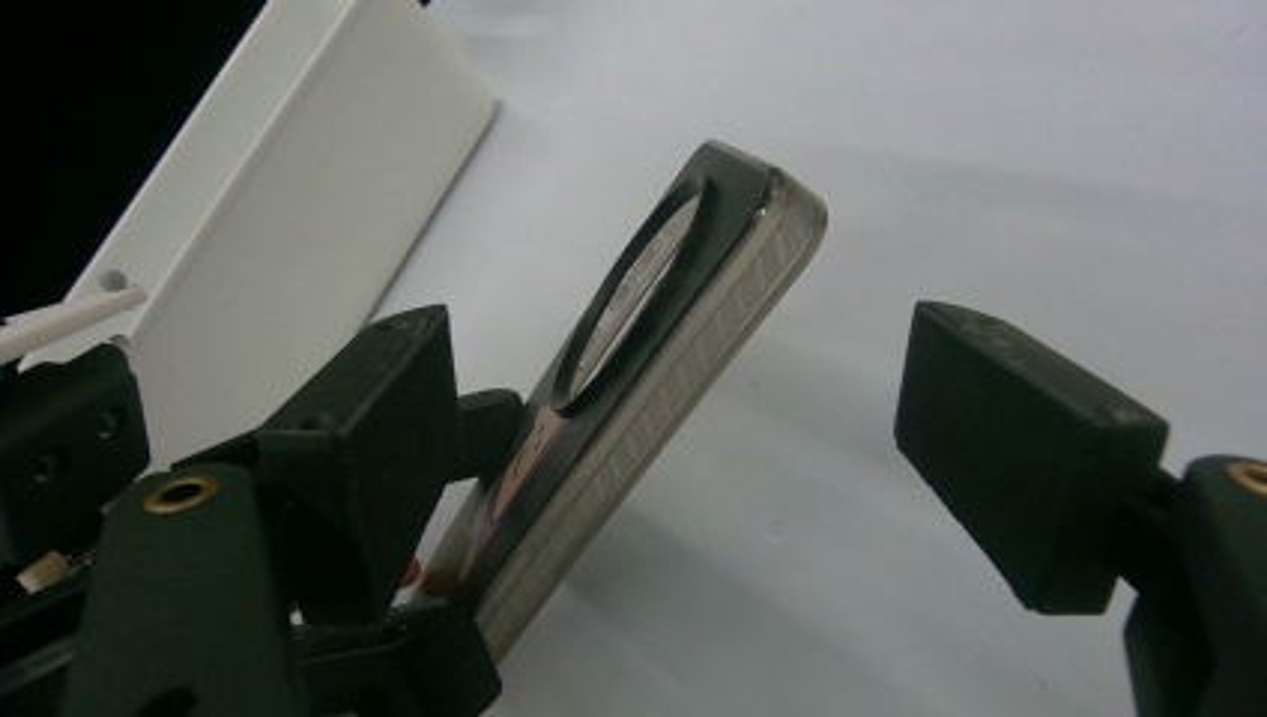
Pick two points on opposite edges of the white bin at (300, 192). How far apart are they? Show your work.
Real size ≈ 13.1 cm
Opposite edges: (165, 156), (377, 301)
Apparent size = √((377 − 165)² + (301 − 156)²) = 257 px
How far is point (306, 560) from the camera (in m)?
0.073
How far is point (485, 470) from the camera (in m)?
0.192
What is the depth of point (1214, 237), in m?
0.167
